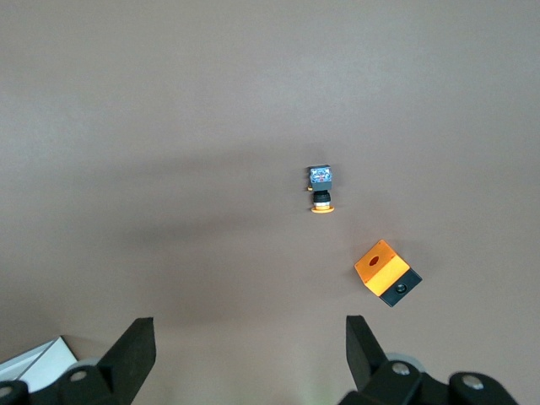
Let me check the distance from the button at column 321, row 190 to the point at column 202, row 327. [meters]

~0.356 meters

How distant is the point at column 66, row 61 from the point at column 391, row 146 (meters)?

~0.547 meters

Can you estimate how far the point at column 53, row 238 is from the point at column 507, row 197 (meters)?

~0.817 meters

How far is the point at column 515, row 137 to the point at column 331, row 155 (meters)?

~0.310 meters

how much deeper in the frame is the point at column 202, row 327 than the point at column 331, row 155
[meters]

~0.085 meters

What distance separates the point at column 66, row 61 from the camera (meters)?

~0.516 meters

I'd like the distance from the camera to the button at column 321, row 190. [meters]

~0.547 meters

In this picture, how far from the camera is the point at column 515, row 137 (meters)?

~0.543 meters

